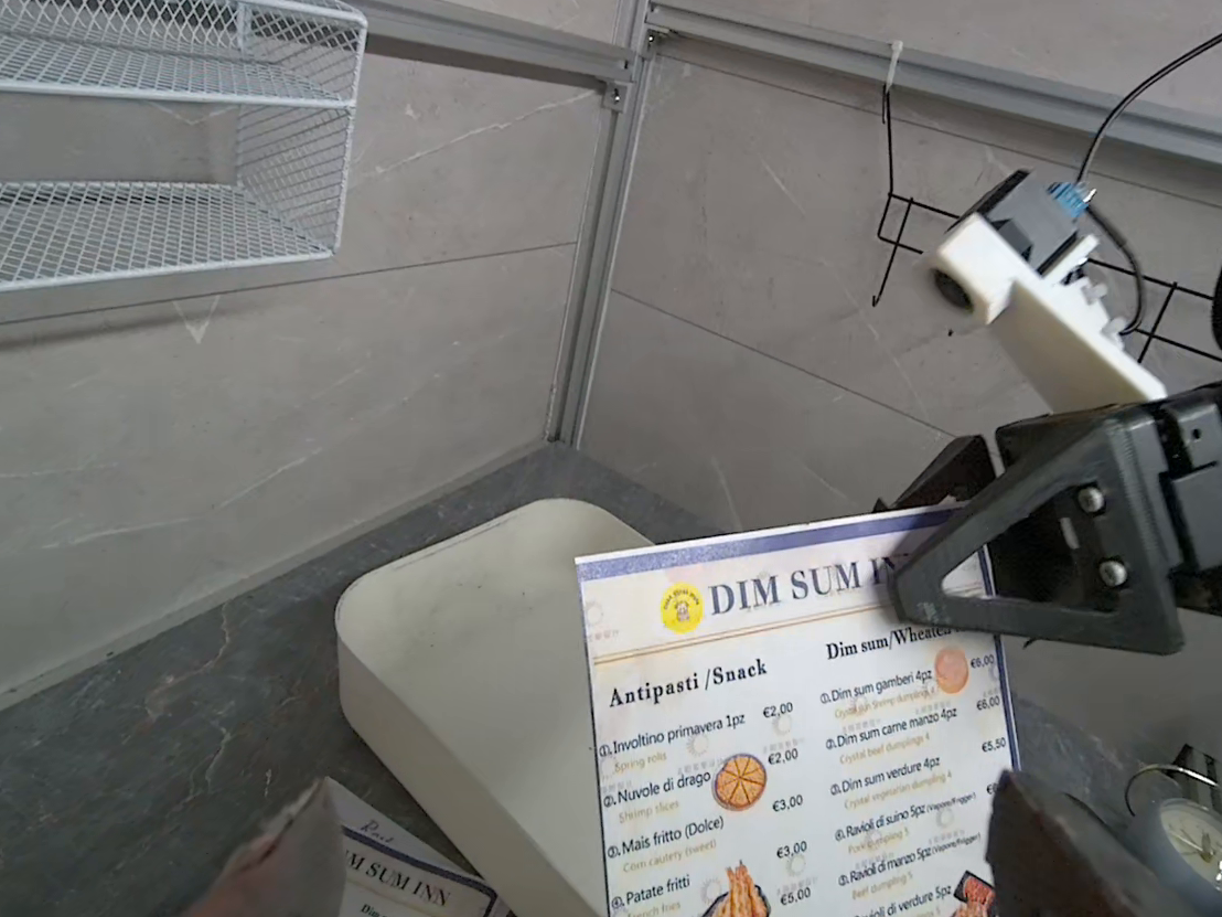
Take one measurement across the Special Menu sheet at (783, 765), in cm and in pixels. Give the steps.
Physical size ≈ 13.4 cm
Endpoints: (600, 792), (1013, 732)
Apparent size = sqrt((1013 - 600)^2 + (792 - 732)^2) = 417 px
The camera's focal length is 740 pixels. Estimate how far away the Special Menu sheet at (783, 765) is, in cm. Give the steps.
Distance from the camera = focal length * physical size / apparent size = 740 * 13.4 / 417 = 23.8 cm
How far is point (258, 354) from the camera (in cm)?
55.9
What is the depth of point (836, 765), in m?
0.23
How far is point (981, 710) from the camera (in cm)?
23.7
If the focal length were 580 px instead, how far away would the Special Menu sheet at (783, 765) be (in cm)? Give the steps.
Distance from the camera = focal length * physical size / apparent size = 580 * 13.4 / 417 = 18.6 cm
